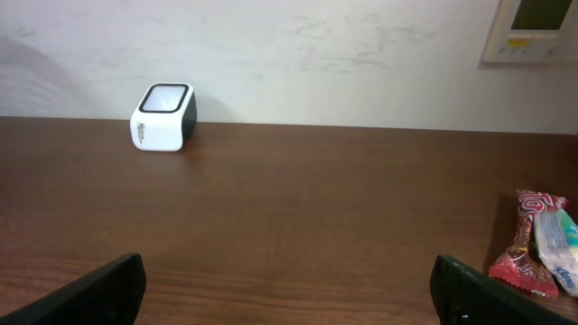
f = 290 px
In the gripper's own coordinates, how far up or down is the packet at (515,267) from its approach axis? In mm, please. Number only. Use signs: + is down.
+132
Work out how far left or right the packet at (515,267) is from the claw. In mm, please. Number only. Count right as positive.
+213
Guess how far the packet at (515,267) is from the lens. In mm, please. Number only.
271
